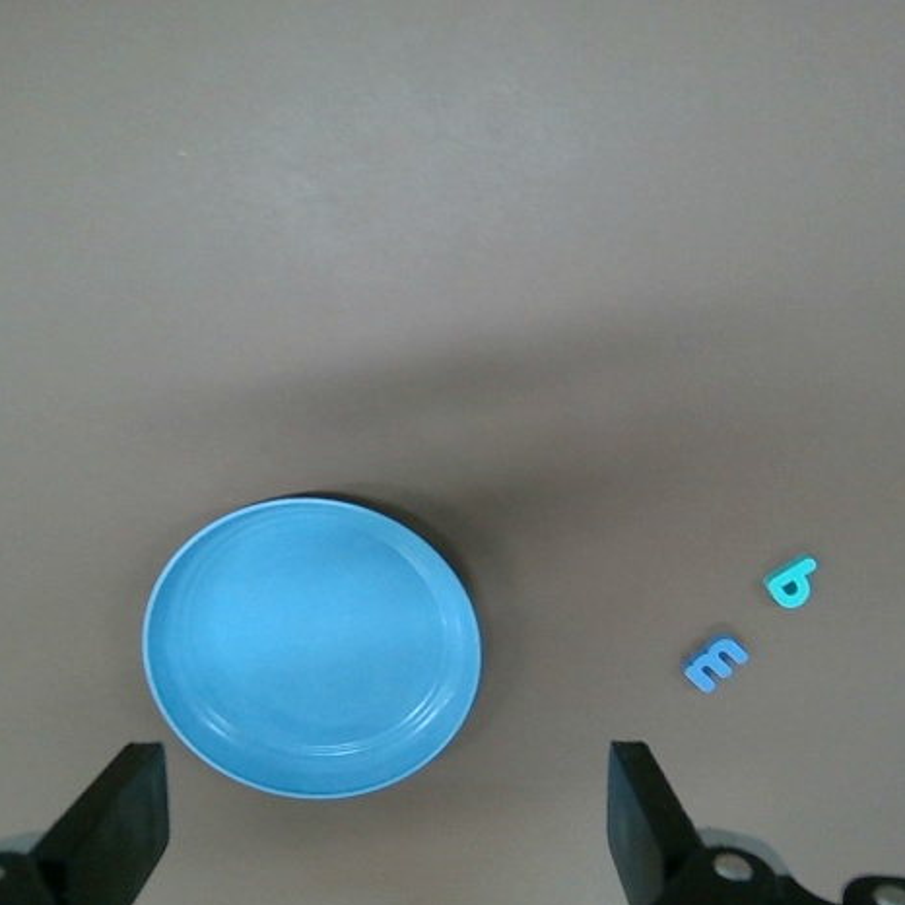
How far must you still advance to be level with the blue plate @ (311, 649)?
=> 29.2 centimeters
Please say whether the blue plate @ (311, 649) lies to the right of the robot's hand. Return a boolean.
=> False
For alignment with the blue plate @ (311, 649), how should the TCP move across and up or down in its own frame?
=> 6.7 centimeters left, then 7.1 centimeters down
